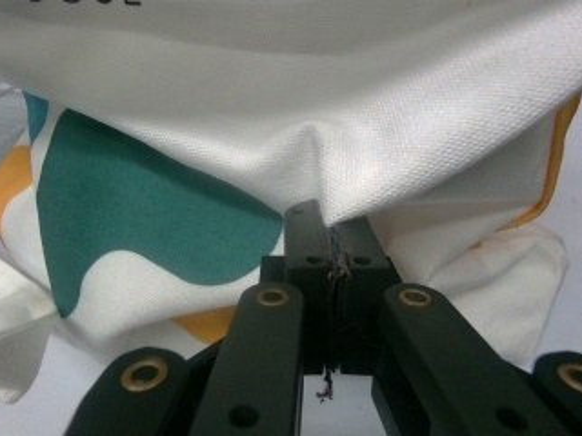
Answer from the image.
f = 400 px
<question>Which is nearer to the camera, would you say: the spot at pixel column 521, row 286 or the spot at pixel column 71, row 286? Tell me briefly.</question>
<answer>Closer: the spot at pixel column 71, row 286</answer>
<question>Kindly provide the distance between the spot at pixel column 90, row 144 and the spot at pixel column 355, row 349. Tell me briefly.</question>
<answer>Roughly 14.5 cm.</answer>
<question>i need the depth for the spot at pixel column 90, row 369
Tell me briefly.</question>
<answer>Estimated at 19.6 cm.</answer>
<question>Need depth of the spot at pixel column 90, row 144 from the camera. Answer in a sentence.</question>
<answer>The spot at pixel column 90, row 144 sits about 16.8 cm away.</answer>
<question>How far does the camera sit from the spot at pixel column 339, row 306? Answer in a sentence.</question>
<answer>The camera is 8.1 cm from the spot at pixel column 339, row 306.</answer>
